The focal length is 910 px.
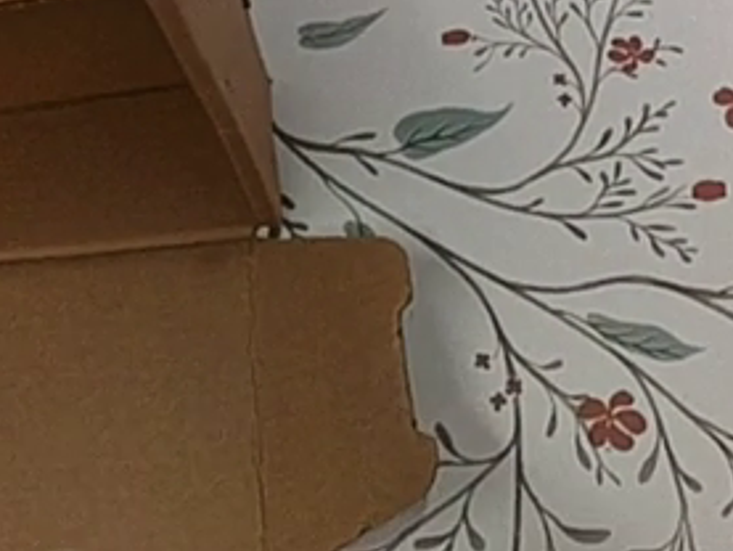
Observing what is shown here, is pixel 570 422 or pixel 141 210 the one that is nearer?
pixel 570 422

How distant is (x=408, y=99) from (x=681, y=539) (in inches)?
5.29

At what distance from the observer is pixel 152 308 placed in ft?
0.739

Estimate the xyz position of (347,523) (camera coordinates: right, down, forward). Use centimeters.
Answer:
(-0.4, 5.7, 20.3)

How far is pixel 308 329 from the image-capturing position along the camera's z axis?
219mm

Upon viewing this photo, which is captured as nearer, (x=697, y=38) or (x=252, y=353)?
(x=252, y=353)

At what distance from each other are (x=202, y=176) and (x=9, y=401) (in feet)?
0.258

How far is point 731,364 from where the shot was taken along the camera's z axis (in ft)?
0.680

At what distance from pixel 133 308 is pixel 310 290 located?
1.81 inches

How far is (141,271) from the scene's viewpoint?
0.751 feet

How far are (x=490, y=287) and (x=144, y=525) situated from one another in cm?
10.2

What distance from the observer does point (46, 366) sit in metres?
0.222

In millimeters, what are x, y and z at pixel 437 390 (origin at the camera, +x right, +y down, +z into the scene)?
(17, 27, 214)

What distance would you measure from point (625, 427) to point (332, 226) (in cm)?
8.9

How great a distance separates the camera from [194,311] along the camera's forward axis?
0.735ft

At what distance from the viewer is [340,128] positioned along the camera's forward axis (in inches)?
9.52

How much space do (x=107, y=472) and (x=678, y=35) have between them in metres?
0.194

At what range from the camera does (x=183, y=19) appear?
159 mm

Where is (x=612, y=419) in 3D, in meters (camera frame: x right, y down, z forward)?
(0.057, 0.035, 0.206)

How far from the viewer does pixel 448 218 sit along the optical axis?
0.751 ft

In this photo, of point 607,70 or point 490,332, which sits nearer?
point 490,332
